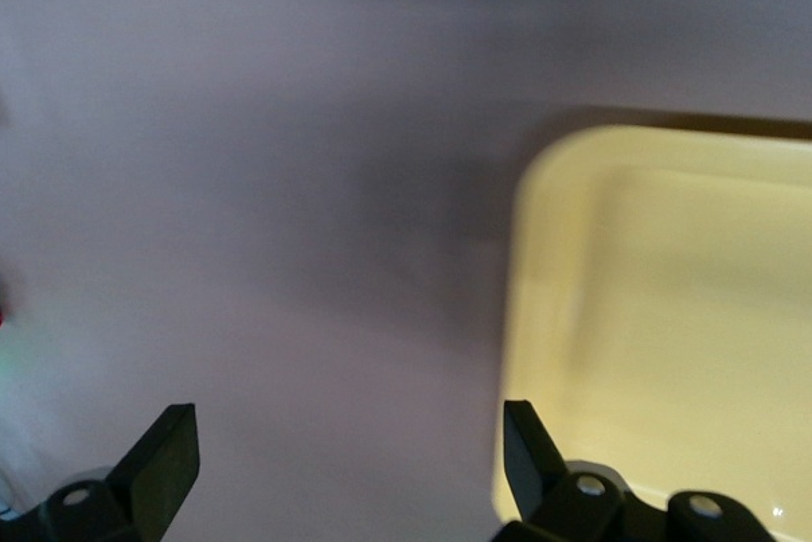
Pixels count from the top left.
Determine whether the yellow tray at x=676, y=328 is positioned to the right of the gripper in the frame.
yes
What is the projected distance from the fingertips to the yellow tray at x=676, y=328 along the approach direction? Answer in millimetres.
69
